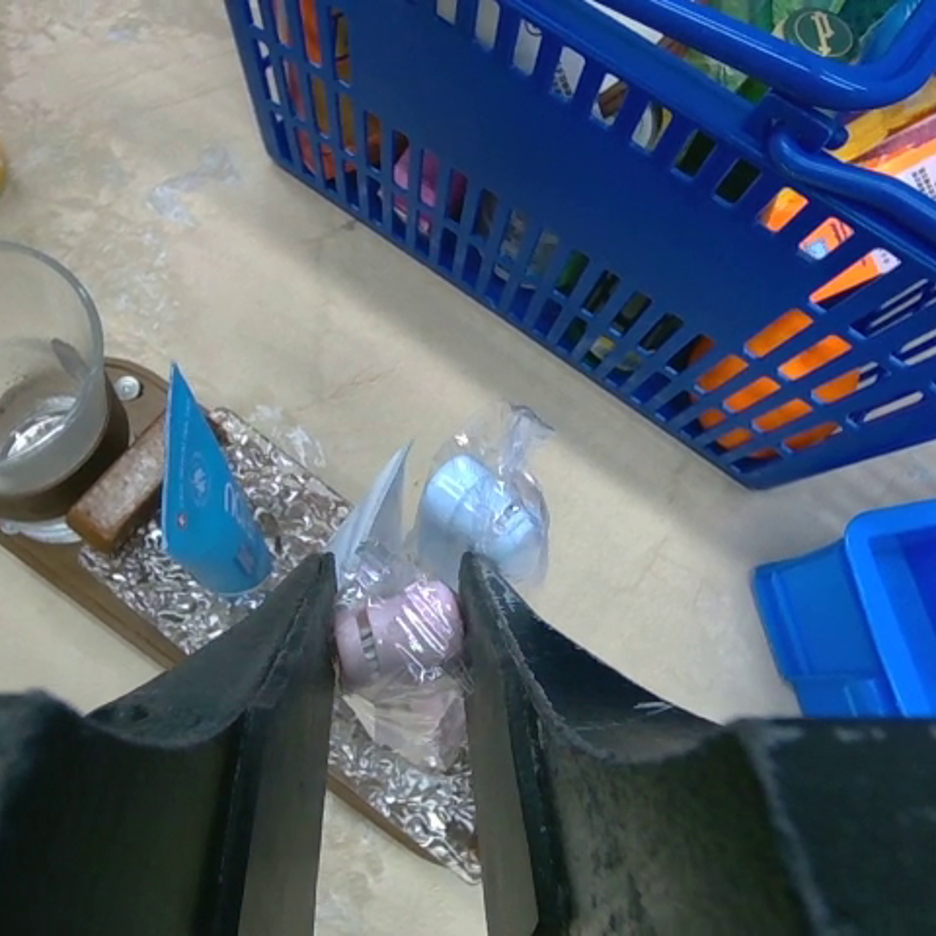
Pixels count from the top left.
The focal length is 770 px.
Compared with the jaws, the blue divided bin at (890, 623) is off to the right.
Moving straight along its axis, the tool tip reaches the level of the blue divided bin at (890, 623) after 6 centimeters.
